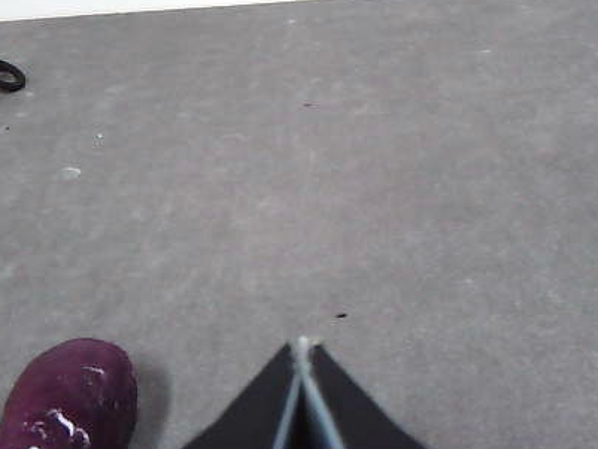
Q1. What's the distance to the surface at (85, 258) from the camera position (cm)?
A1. 35.9 cm

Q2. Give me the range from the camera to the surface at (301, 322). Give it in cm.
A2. 31.0 cm

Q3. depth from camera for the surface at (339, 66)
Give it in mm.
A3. 576 mm

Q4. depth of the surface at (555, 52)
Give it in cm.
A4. 57.3 cm

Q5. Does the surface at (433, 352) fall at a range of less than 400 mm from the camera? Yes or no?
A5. yes

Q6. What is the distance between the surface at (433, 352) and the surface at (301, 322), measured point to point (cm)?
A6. 6.1 cm

